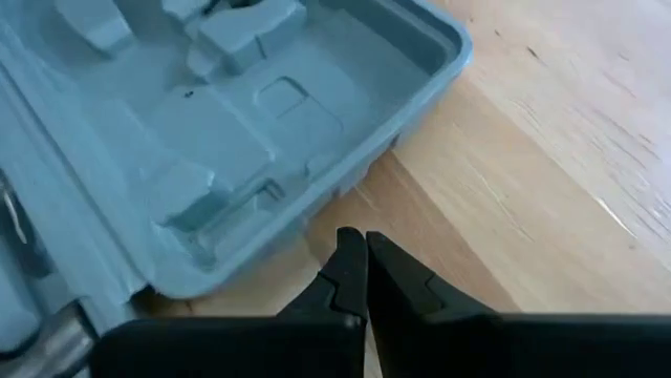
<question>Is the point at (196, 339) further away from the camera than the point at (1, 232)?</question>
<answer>no</answer>
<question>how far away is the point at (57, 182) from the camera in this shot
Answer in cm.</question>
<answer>8.0</answer>
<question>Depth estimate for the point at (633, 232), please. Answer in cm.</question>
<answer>10.6</answer>
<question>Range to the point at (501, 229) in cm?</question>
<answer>11.0</answer>
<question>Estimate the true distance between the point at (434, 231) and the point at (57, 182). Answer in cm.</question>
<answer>10.5</answer>
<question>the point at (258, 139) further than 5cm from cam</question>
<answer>yes</answer>
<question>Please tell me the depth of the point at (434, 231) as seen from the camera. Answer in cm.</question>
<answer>11.2</answer>
